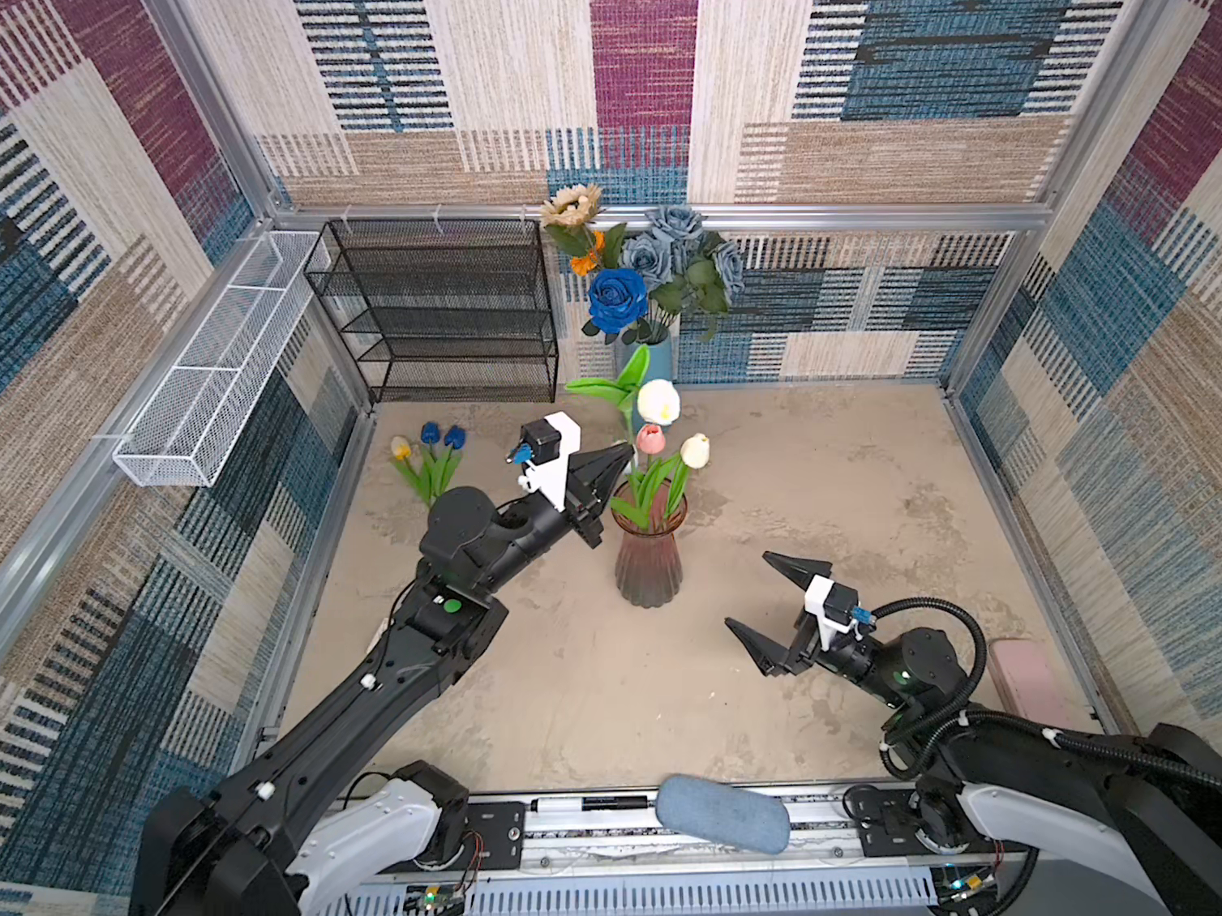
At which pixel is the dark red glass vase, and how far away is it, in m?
(649, 564), 0.961 m
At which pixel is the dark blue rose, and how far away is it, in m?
(619, 297), 0.717 m
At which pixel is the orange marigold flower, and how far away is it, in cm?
(582, 266), 95.9 cm
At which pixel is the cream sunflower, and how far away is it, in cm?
(567, 217), 86.5 cm
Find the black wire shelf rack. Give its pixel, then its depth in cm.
(436, 311), 113.1 cm
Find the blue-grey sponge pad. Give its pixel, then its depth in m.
(731, 815), 0.734 m
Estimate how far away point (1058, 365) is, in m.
0.984
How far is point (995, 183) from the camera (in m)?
0.970
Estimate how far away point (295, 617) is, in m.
0.990
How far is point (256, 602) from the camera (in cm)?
90.4
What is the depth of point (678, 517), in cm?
80.0
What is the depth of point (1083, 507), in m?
0.934
